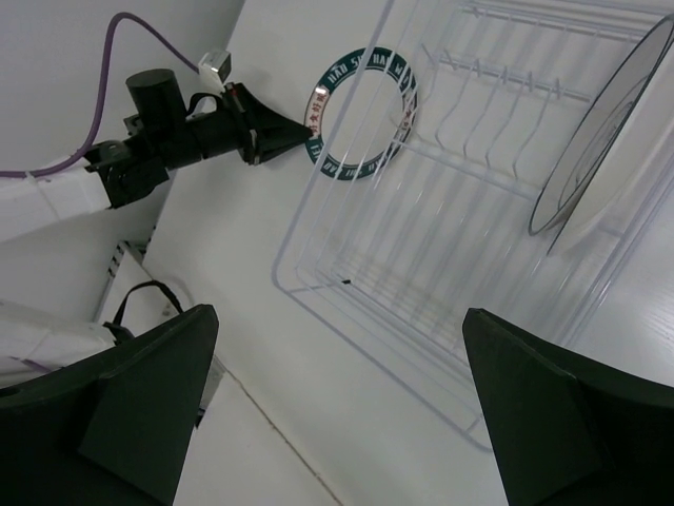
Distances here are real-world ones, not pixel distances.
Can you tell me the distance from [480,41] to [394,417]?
18.18 inches

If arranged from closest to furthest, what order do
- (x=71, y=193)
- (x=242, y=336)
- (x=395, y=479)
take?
(x=71, y=193)
(x=395, y=479)
(x=242, y=336)

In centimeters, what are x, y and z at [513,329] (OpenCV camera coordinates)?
(4.9, 2.1, 12.1)

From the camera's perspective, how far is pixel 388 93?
0.55 meters

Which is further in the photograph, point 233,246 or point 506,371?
point 233,246

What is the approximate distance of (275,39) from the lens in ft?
2.22

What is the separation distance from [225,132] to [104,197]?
0.559 ft

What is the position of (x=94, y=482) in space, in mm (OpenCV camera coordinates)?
(-48, 43, 78)

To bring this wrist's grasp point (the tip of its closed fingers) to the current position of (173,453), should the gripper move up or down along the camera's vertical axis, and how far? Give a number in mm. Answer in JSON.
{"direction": "down", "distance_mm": 32}

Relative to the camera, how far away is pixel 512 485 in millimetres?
109

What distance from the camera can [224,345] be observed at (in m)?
0.69

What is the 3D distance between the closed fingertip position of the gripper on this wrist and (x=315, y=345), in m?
0.45

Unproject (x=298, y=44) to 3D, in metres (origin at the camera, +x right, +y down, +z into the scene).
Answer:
(-0.072, -0.335, 0.646)

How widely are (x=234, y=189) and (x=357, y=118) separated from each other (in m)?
0.26

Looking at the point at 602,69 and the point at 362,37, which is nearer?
the point at 602,69

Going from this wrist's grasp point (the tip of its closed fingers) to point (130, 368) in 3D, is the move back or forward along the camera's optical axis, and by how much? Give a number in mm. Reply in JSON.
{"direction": "back", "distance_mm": 58}

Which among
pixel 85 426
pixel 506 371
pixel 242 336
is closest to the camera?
pixel 85 426

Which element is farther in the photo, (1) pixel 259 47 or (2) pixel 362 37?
(1) pixel 259 47

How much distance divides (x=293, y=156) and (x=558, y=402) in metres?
0.59

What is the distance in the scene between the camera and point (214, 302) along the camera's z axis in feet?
2.35

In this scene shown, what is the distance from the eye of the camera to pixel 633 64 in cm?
34.0

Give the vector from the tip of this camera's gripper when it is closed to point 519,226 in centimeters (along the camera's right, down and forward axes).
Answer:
(19.1, -5.6, 29.4)

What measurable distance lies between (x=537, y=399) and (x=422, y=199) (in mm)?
431

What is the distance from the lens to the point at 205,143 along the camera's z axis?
537 mm

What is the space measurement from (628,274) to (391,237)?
25.6 cm

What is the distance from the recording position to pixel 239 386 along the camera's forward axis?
0.66m

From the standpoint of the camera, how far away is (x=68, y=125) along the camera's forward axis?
0.74m
